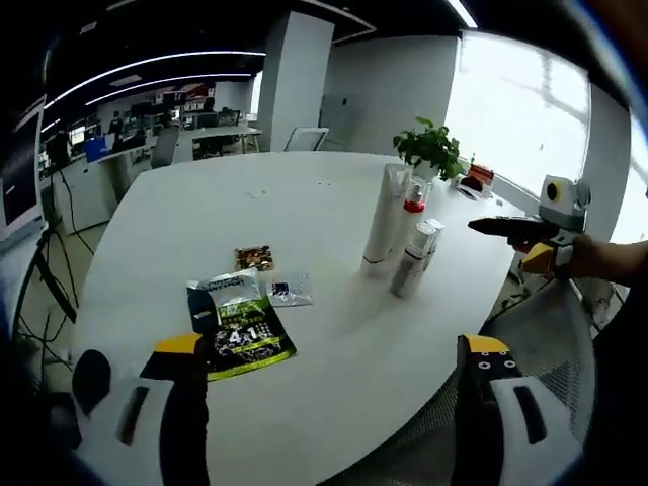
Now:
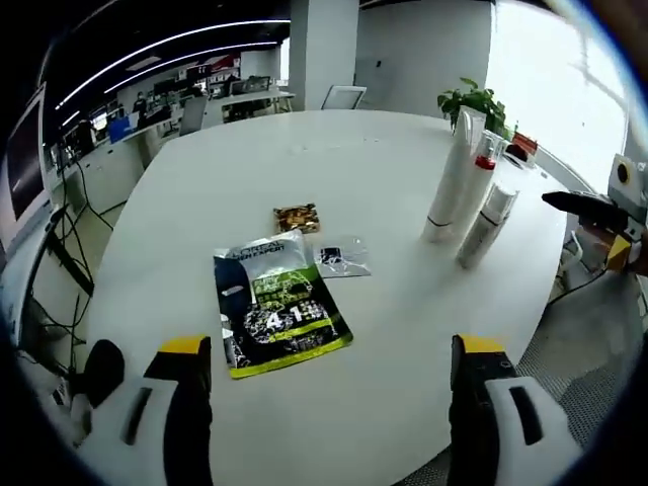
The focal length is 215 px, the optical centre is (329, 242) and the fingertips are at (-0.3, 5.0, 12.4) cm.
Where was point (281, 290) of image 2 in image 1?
[240, 315]
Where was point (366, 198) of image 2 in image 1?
[314, 240]
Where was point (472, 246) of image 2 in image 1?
[401, 279]
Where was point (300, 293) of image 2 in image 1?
[255, 317]
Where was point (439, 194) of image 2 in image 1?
[371, 237]
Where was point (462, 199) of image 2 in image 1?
[393, 240]
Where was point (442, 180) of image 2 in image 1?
[373, 226]
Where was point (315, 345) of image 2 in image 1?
[267, 356]
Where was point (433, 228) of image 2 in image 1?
[368, 265]
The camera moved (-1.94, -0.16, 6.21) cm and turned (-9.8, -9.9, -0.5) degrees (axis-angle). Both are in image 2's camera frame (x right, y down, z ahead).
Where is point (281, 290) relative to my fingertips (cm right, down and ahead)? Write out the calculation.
In image 1: (240, 315)
Lens distortion: too large to triangulate
Depth ~ 21.6 cm
Right of the camera ~ -5.0 cm
Down from the camera ~ 4.9 cm
From the fingertips = (right, down, depth) - fingertips = (-5.0, 4.9, 21.6) - (-0.3, 5.0, 12.4) = (-4.7, -0.1, 9.2) cm
Is that point where the fingertips would close? no
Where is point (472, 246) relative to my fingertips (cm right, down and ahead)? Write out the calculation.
In image 1: (401, 279)
Lens distortion: too large to triangulate
Depth ~ 22.3 cm
Right of the camera ~ 17.7 cm
Down from the camera ~ 0.5 cm
From the fingertips = (right, down, depth) - fingertips = (17.7, 0.5, 22.3) - (-0.3, 5.0, 12.4) = (18.0, -4.5, 9.9) cm
Is that point where the fingertips would close? no
